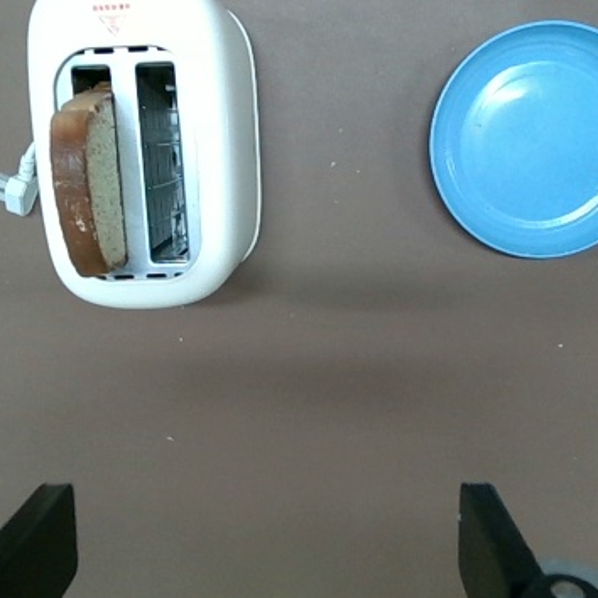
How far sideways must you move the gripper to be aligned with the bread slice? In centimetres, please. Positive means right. -11.3
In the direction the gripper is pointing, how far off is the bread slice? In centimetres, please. 20.2
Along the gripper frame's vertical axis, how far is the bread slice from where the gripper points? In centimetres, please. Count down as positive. -8.6
